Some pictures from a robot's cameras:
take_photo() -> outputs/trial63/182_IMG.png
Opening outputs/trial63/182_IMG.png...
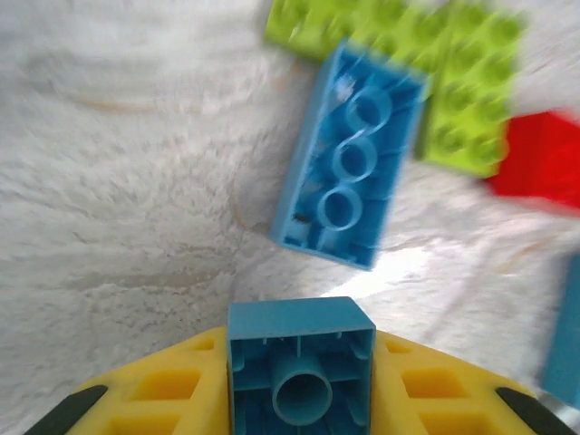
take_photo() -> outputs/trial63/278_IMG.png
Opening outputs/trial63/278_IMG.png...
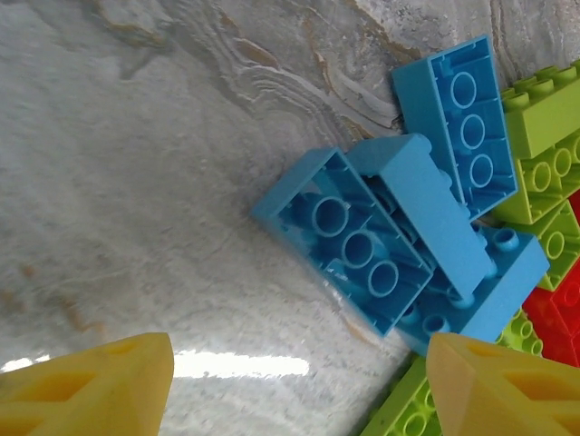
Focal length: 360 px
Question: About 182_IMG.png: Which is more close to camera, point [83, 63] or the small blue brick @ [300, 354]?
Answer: small blue brick @ [300, 354]

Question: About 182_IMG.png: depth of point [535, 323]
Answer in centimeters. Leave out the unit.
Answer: 15.9

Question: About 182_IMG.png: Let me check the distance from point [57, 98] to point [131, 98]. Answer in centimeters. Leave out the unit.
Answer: 2.2

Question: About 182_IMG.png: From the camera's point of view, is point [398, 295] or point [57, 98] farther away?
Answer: point [398, 295]

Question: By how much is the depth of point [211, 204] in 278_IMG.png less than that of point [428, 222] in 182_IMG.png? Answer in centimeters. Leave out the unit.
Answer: 2.3

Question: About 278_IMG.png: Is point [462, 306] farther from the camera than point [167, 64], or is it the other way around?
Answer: point [462, 306]

